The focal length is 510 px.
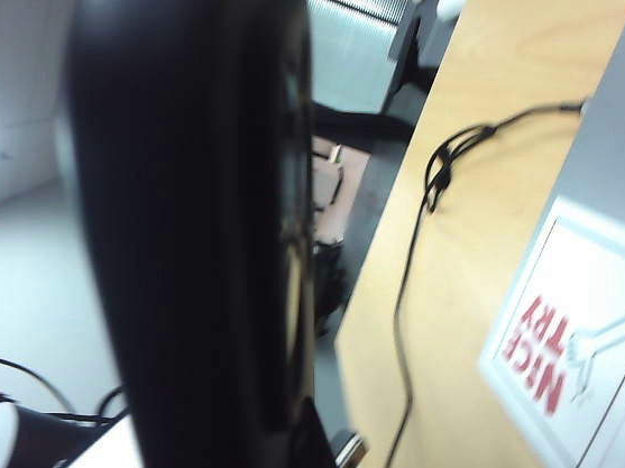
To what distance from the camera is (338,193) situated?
502.3 centimetres

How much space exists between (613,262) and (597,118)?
0.072m

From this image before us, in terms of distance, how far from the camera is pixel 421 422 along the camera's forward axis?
1.185 feet

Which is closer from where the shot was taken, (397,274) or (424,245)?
(424,245)

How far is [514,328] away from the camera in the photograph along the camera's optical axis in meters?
0.238

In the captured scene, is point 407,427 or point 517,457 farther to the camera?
point 407,427

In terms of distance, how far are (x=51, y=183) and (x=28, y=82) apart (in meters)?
0.929

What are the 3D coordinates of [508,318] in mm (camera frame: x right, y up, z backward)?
(94, -40, -245)

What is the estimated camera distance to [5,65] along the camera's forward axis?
353.6cm

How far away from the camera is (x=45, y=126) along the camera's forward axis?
13.775 ft

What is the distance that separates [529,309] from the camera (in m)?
0.231

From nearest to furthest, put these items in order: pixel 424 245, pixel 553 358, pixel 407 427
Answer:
pixel 553 358 < pixel 407 427 < pixel 424 245

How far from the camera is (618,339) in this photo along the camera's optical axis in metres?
0.174

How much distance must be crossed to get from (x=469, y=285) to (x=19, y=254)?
3.926 m

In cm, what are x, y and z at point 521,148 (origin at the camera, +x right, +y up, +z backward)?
(13.7, 5.6, -33.1)

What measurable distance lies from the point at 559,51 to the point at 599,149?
0.451 feet

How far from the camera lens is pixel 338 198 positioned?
5.000m

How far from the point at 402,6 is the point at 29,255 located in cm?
360.3

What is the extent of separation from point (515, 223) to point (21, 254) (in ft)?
12.997

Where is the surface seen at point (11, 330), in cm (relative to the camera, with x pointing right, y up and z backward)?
(-178.0, -57.1, -309.4)

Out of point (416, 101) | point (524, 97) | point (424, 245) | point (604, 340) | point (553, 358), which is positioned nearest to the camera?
point (604, 340)

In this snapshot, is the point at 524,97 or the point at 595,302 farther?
the point at 524,97

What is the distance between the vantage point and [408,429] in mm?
378
